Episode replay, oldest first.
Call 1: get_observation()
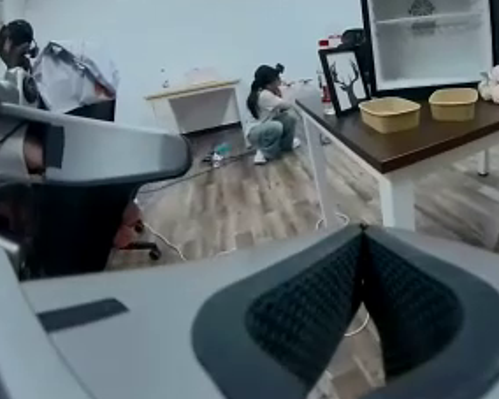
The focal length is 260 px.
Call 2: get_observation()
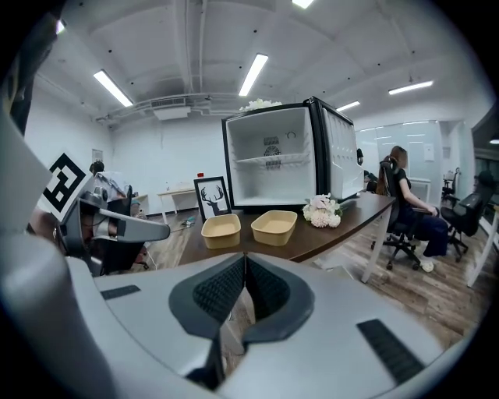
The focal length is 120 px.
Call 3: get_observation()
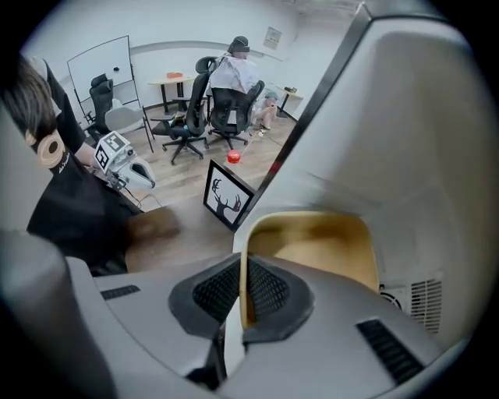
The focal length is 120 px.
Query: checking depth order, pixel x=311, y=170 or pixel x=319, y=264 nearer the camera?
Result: Pixel x=311, y=170
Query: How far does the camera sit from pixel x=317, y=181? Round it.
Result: Approx. 10 cm
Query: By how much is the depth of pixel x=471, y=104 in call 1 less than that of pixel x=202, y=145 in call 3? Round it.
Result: 124 cm
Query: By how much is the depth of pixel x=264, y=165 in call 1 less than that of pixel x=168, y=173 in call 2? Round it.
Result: 52 cm
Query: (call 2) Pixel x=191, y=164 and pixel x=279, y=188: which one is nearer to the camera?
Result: Pixel x=279, y=188
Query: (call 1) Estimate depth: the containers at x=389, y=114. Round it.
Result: Approx. 48 cm
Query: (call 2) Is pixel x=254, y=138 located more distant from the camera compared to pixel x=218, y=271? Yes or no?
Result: Yes
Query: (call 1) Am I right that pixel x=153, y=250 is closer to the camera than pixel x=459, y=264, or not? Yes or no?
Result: No
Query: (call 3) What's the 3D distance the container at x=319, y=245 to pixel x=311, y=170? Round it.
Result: Approx. 11 cm
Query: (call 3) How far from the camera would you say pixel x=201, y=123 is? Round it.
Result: Approx. 116 cm
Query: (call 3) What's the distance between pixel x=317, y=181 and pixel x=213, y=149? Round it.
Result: Approx. 180 cm
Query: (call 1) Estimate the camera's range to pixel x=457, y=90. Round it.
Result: Approx. 52 cm
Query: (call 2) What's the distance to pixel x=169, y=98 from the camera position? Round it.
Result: Approx. 210 cm
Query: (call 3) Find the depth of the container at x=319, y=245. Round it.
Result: Approx. 14 cm
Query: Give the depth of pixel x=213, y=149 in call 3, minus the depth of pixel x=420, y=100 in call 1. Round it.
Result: 100 cm
